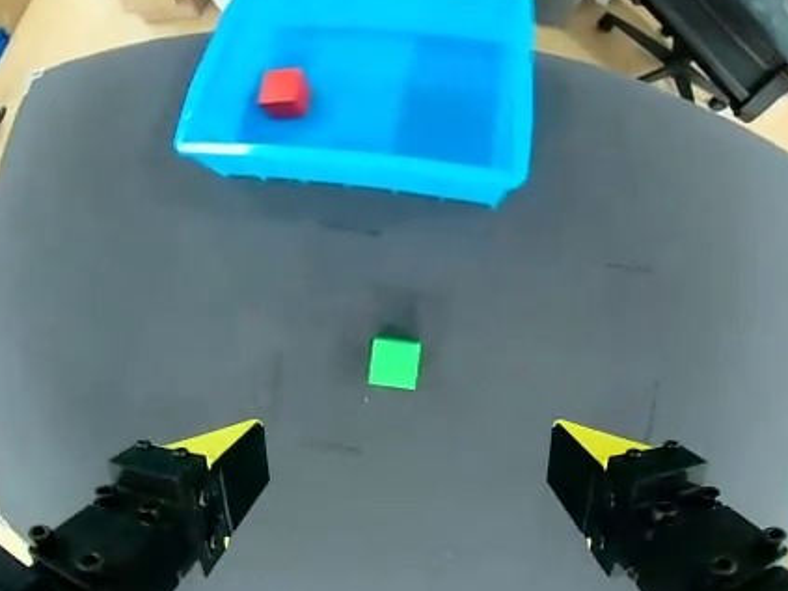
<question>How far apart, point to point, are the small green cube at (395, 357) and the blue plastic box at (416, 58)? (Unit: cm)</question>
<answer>23.3 centimeters</answer>
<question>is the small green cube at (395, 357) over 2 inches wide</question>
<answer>nope</answer>
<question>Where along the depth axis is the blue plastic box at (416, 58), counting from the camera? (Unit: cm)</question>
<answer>28.2 centimeters</answer>
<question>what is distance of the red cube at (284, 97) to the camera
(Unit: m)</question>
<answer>0.248 meters</answer>
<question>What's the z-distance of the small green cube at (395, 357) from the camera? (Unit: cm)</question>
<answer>24.3 centimeters</answer>
